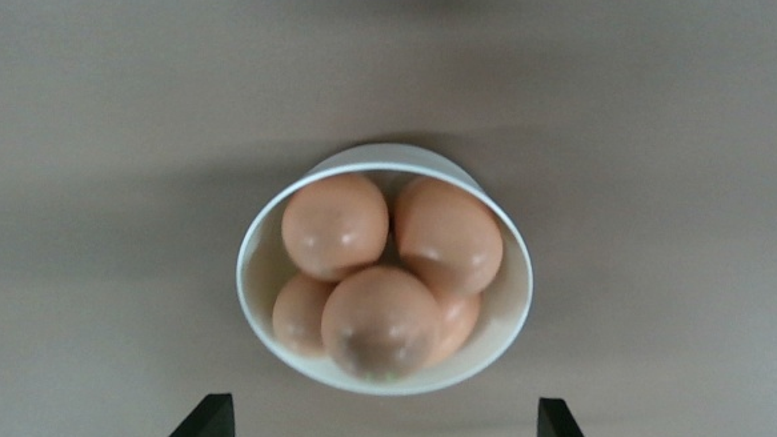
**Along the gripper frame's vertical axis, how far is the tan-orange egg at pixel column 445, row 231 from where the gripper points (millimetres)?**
51 mm up

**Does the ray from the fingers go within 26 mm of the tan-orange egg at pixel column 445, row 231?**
no

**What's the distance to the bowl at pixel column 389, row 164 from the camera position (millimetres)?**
186 mm

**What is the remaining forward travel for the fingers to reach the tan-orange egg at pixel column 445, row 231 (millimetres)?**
40 mm

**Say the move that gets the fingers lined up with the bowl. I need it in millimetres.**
1 mm left, 77 mm up

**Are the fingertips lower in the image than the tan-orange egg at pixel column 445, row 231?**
yes

